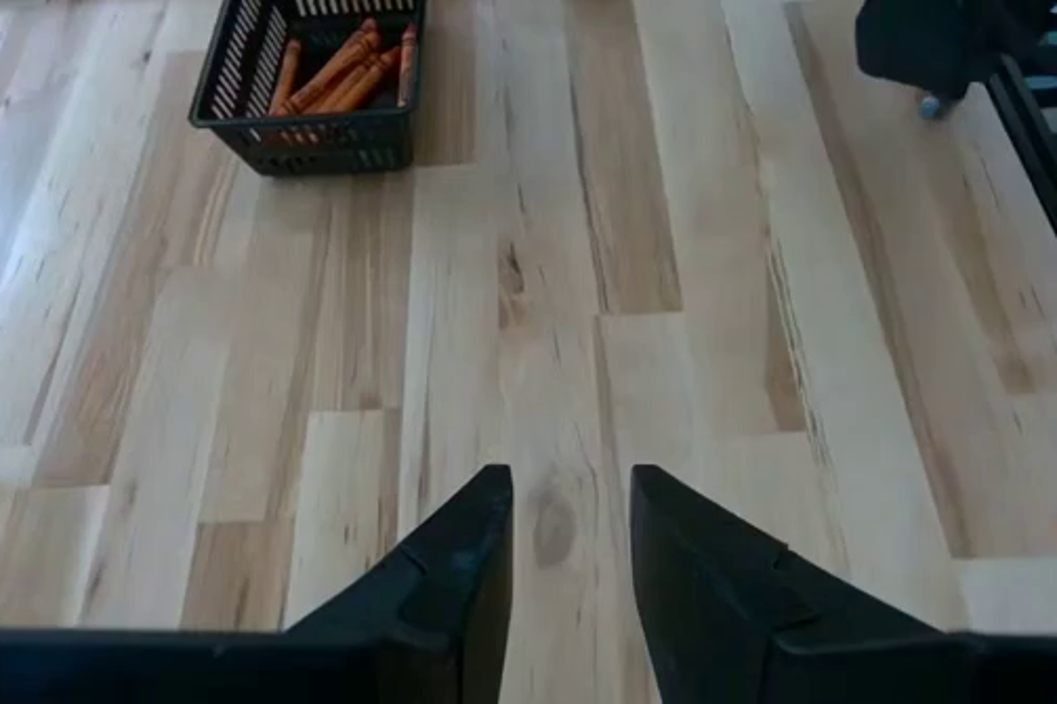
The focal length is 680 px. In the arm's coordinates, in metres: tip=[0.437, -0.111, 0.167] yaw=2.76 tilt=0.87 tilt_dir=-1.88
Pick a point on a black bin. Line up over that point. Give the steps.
Black bin: at (330, 143)
Going straight down, the gripper lands at: (581, 655)
Offset right in the image ≈ -0.117 m
Offset up in the image ≈ 0.241 m
Image right, in the arm's axes = (cos(yaw), sin(yaw)) = (cos(2.76), sin(2.76)) = (-0.928, 0.372)
Image up, in the arm's axes = (-sin(yaw), cos(yaw)) = (-0.372, -0.928)
Move = offset right × image right + offset up × image up = -0.117 × (-0.928, 0.372) + 0.241 × (-0.372, -0.928) = (0.019, -0.267) m
New position = tip + move = (0.437, -0.111) + (0.019, -0.267) = (0.456, -0.378) m
Length of the move = √(0.019² + (-0.267)²) = 0.268 m
Lined up before the move (within 0.02 m)? 0.268 ≥ 0.02, so no
